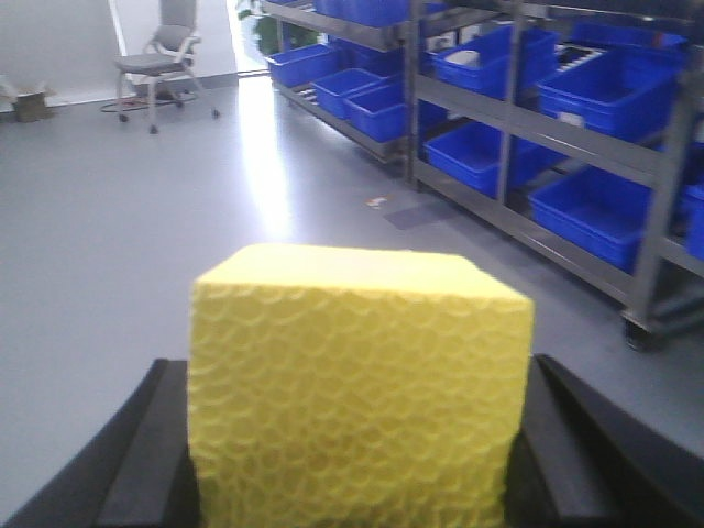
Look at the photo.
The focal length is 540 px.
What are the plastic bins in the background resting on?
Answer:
Grey metal shelves.
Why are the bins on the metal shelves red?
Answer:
They aren't red; they're blue.
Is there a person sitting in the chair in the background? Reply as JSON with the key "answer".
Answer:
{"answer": "no"}
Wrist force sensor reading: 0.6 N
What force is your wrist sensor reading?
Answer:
My wrist force sensor is reading 0.6 N.
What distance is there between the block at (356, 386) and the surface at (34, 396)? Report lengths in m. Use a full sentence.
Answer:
The direct distance between the block at (356, 386) and the surface at (34, 396) works out to 1.84 m.
